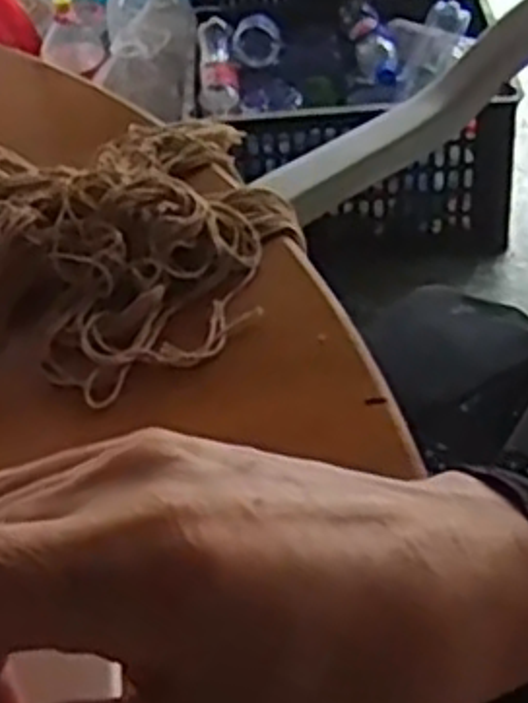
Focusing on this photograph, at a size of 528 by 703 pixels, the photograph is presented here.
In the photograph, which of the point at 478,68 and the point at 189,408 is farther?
the point at 478,68

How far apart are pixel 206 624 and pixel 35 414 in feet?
1.183

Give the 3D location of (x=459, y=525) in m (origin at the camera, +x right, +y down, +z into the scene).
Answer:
(0.040, 0.035, 0.228)

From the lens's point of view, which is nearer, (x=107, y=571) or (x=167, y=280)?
(x=107, y=571)

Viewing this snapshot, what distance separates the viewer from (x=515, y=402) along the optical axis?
1008 millimetres

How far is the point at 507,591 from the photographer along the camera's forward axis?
0.224 metres

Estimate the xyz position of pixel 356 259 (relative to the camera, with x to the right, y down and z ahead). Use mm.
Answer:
(144, -144, 1703)

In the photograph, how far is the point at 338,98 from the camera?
1625 millimetres

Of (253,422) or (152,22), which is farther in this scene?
(152,22)

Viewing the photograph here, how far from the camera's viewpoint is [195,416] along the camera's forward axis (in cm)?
53.2

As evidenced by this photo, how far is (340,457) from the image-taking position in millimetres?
514

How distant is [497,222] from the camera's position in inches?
66.64

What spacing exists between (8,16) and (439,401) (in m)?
1.405

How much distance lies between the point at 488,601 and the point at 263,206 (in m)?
0.417

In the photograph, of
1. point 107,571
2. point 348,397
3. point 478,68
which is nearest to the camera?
point 107,571

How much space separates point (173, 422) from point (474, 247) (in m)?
1.258

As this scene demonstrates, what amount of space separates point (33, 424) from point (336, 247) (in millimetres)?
1192

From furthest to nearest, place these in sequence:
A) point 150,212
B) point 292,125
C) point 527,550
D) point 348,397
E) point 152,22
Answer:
point 152,22, point 292,125, point 150,212, point 348,397, point 527,550

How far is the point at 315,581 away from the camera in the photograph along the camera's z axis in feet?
0.651

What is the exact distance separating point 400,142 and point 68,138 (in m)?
0.369

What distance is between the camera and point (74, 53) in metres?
1.834

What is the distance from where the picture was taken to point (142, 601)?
0.187 m

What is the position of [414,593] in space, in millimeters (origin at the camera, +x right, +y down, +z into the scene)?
(28, 45, 210)
